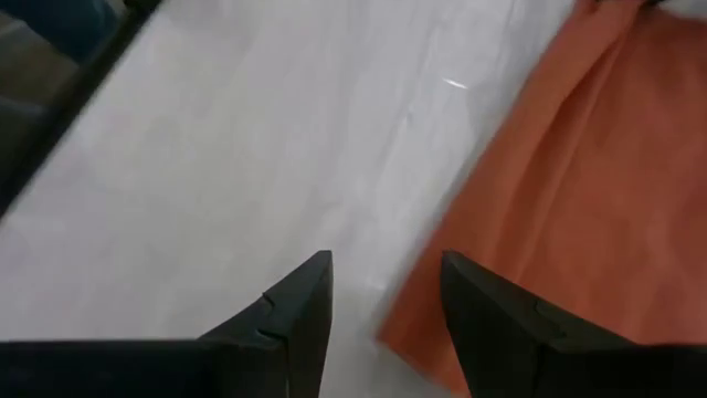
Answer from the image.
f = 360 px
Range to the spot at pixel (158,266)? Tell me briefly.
Depth: 130 mm.
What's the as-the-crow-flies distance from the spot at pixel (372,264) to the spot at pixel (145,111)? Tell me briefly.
Best guess: 115 mm.
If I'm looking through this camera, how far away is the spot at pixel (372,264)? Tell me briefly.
Roughly 138 mm.
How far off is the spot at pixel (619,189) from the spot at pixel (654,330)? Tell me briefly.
About 59 mm apart.
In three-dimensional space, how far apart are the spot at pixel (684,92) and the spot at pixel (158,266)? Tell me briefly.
About 258 mm apart.
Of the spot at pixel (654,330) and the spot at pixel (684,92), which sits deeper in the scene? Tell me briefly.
Looks like the spot at pixel (684,92).
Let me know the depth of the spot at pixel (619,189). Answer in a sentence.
It's 159 mm away.
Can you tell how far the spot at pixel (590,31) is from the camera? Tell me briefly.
Roughly 183 mm.
